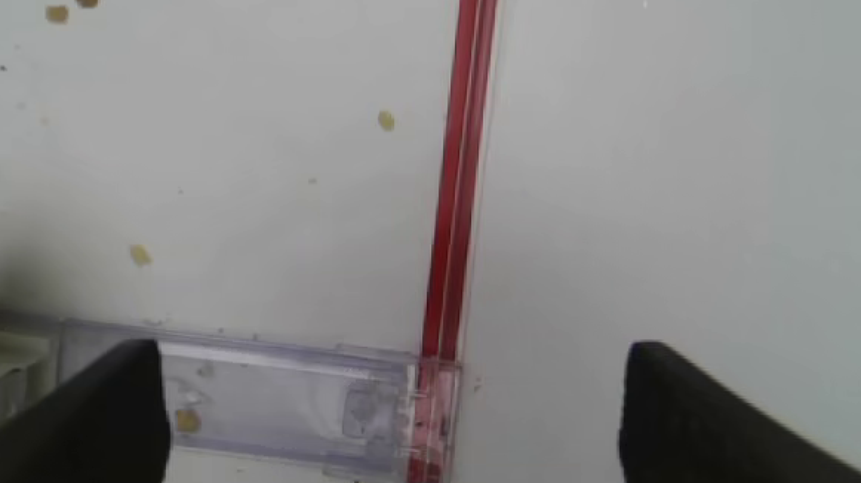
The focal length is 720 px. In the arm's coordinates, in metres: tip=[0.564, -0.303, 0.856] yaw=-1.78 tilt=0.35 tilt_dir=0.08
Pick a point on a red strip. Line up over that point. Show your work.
Red strip: pixel (461, 194)
Going straight down, the gripper lands at: (423, 299)
Offset right in the picture ≈ 0.011 m
Offset up in the picture ≈ 0.030 m
Picture right, in the arm's axes = (cos(yaw), sin(yaw)) = (cos(-1.78), sin(-1.78)) = (-0.208, -0.978)
Picture up, in the arm's axes = (-sin(yaw), cos(yaw)) = (0.978, -0.208)
Move = offset right * picture right + offset up * picture up = 0.011 * (-0.208, -0.978) + 0.030 * (0.978, -0.208) = (0.027, -0.017) m
Target = tip + move = (0.564, -0.303) + (0.027, -0.017) = (0.591, -0.320) m
Length of the move = sqrt(0.027^2 + (-0.017)^2) = 0.032 m
Lined up before moving (within 0.02 m)? 0.032 >= 0.02, so no
